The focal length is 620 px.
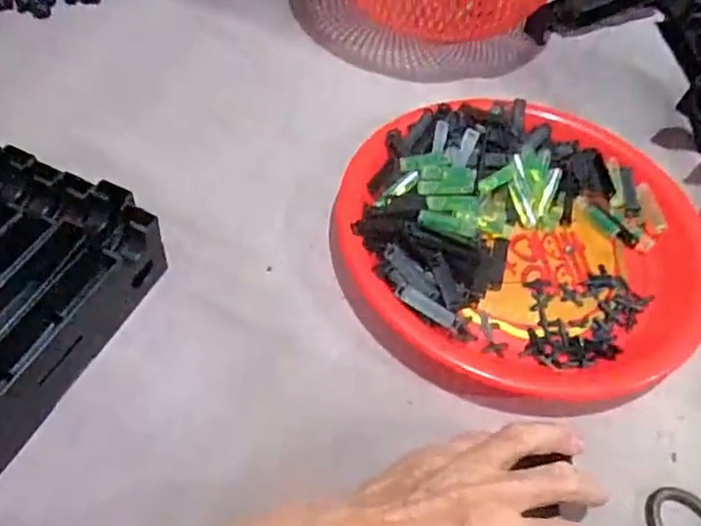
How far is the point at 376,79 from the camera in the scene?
0.58m

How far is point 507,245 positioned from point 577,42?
0.29 metres

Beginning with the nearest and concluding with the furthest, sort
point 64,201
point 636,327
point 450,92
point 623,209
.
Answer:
point 64,201 → point 636,327 → point 623,209 → point 450,92

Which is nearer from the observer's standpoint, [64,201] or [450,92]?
[64,201]

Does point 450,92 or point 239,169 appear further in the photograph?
point 450,92

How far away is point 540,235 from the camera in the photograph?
46.8cm

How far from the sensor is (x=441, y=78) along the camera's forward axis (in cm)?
58.3

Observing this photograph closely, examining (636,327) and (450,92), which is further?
(450,92)

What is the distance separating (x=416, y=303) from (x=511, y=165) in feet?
0.50

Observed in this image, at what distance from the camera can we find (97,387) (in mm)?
368

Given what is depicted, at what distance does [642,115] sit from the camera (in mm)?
564

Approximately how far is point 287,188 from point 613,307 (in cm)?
25.2

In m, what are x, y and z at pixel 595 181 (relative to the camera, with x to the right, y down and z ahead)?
(0.191, -0.064, 0.493)

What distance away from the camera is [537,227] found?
0.47 meters

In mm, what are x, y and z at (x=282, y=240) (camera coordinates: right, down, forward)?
(-51, -17, 454)

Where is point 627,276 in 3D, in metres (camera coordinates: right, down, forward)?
(0.201, 0.010, 0.462)

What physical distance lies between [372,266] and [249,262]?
0.09 m

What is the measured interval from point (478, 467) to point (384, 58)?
1.329 feet

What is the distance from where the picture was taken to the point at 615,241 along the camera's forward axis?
0.47 meters

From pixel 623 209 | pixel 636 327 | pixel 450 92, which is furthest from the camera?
pixel 450 92

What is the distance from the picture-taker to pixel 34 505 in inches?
12.85

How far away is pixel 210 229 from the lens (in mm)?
442

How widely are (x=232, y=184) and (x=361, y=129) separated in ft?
0.43
